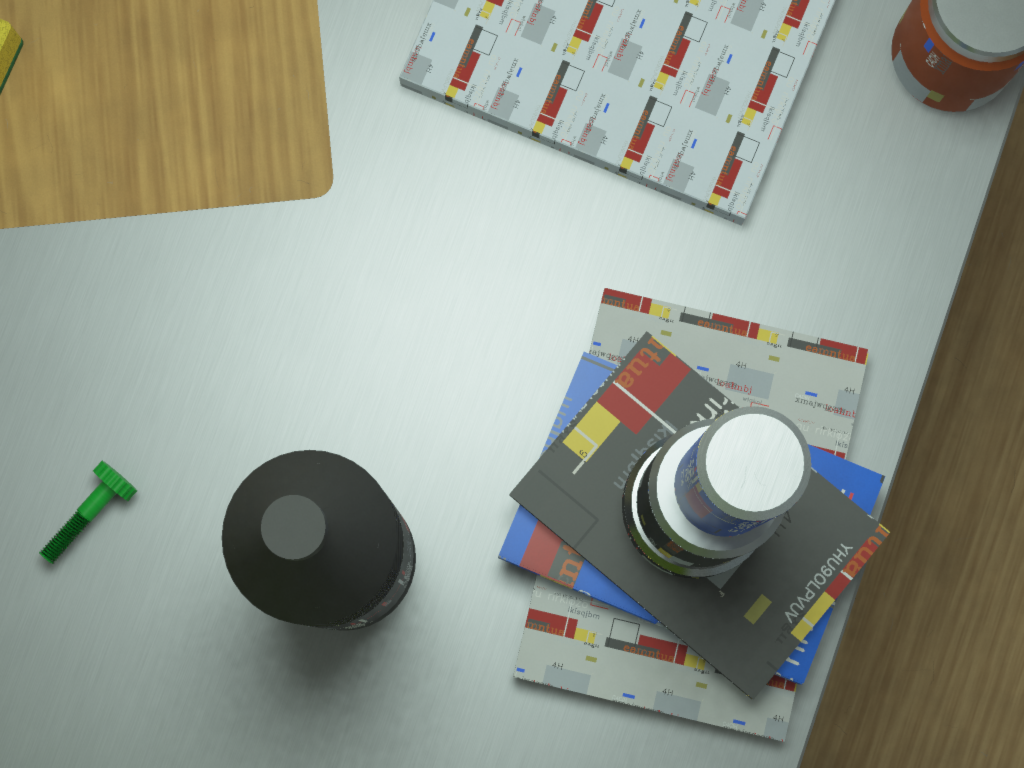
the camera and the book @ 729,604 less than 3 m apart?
Yes

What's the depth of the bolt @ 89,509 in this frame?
1.25 m

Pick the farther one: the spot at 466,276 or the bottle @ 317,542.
The spot at 466,276

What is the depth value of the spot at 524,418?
1.28 m

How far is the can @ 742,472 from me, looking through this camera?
0.94 m

